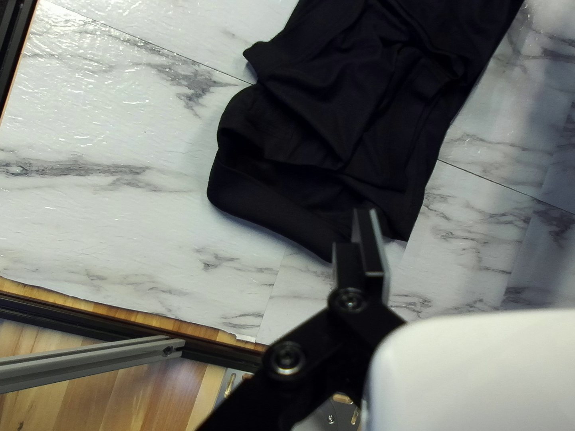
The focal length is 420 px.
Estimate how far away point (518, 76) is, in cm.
53.9
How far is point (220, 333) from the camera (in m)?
0.48
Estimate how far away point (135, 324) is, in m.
0.45
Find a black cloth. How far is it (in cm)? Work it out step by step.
Pixel: (369, 68)
Endpoints: (250, 47), (442, 140)
Apparent span = √((442 − 250)² + (140 − 47)²) = 213 px
Physical span ≈ 24.3 cm
Depth = focal length × physical span ÷ apparent span = 420 × 24.3 ÷ 213 = 47.9 cm
